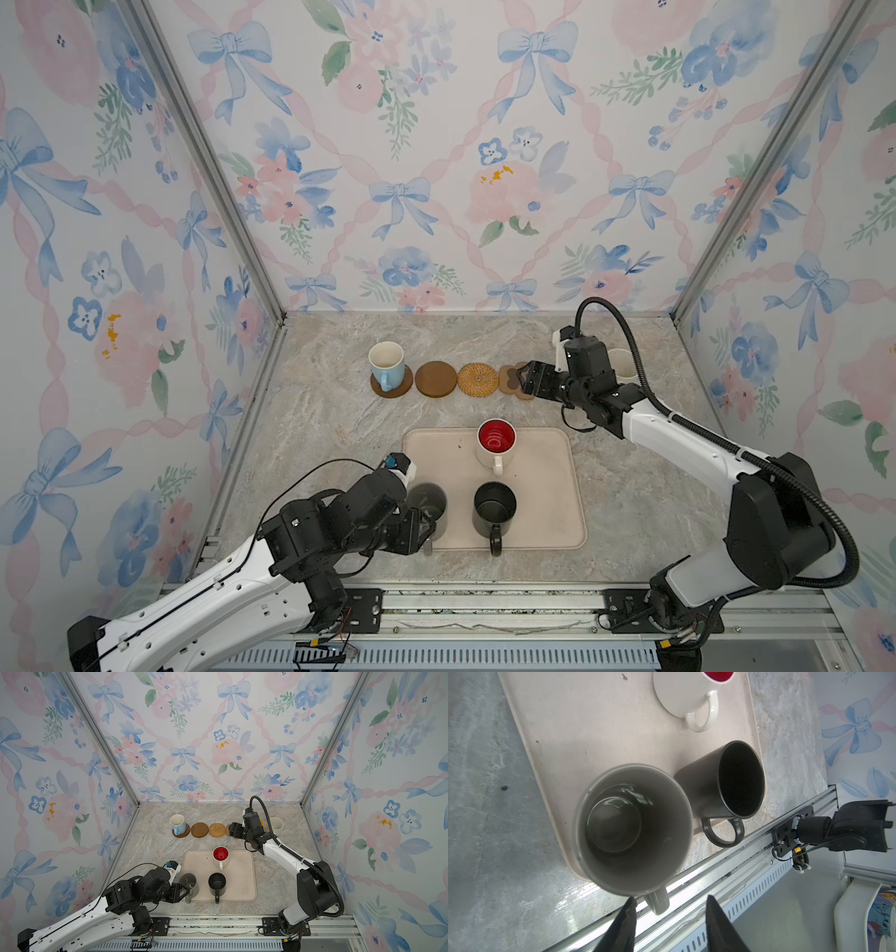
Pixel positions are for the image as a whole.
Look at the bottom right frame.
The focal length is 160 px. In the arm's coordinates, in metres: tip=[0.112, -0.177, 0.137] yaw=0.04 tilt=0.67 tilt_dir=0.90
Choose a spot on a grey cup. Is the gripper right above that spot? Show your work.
Grey cup: at (632, 829)
Going straight down, the gripper lands at: (621, 859)
Error right in the picture ≈ 0.009 m
Error up in the picture ≈ 0.037 m
Picture right, in the arm's axes = (cos(yaw), sin(yaw)) = (cos(0.04), sin(0.04)) = (0.999, 0.040)
Picture up, in the arm's axes = (-sin(yaw), cos(yaw)) = (-0.040, 0.999)
Move = error right · picture right + error up · picture up = 0.009 · (0.999, 0.040) + 0.037 · (-0.040, 0.999) = (0.008, 0.037) m
New position = tip + move = (0.112, -0.177) + (0.008, 0.037) = (0.120, -0.140) m
Distance to move = √(0.008² + 0.037²) = 0.038 m
Lined up (within 0.02 m)? 0.038 ≥ 0.02, so no
